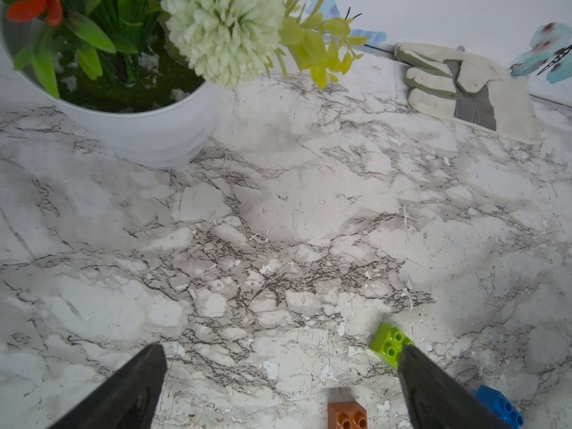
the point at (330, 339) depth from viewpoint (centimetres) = 25
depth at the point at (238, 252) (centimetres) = 25
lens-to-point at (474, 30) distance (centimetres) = 37
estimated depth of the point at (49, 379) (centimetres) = 19
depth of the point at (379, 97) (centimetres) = 34
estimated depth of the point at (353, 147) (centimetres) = 31
